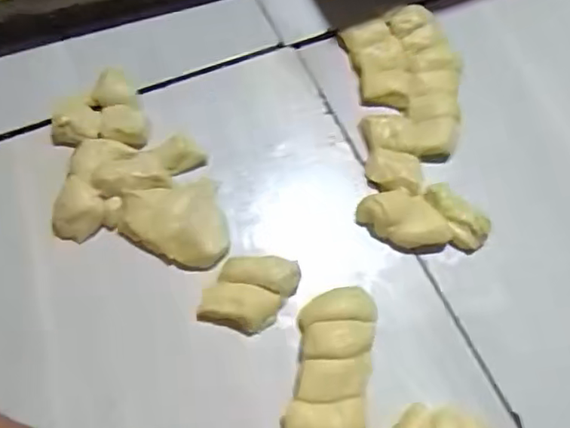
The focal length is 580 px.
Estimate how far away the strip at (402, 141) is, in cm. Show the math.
Opposite edges: (386, 11), (430, 253)
Physical size ≈ 22.6 cm
Size in the image = sqrt((430 - 386)^2 + (253 - 11)^2) = 246 px
Depth = focal length * physical size / size in the image = 580 * 22.6 / 246 = 53.3 cm
